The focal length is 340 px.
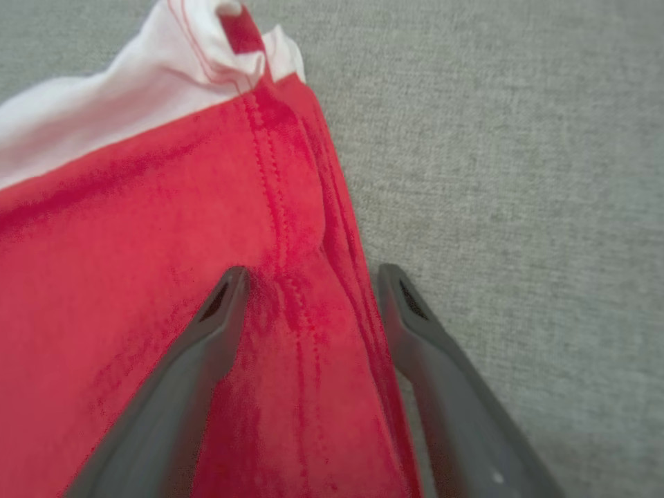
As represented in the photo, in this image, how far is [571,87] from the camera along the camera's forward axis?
103 millimetres

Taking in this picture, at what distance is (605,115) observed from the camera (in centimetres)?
10.0

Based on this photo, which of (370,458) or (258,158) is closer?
(370,458)

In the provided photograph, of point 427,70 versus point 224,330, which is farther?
point 427,70

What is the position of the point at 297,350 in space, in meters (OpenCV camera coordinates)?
(-0.009, 0.027, 0.091)

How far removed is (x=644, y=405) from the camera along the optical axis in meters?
0.084

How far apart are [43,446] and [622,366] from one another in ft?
0.511

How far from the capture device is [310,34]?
0.119m

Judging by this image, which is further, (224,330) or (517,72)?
(517,72)

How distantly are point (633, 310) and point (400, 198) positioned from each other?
0.063 meters

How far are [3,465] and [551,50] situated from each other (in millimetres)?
206

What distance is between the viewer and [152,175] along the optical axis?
0.107 m

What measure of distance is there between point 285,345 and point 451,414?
4.4cm

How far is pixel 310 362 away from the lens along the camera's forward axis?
90mm

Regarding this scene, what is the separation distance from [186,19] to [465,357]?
0.105 m

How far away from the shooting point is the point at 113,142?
103 millimetres

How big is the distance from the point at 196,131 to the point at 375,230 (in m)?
0.065

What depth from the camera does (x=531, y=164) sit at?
0.323ft

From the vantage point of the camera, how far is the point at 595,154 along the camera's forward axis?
9.8 centimetres

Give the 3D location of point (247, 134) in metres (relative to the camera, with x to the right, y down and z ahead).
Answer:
(-0.027, -0.036, 0.105)

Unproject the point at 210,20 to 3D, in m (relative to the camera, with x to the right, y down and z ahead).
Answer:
(-0.031, -0.059, 0.084)
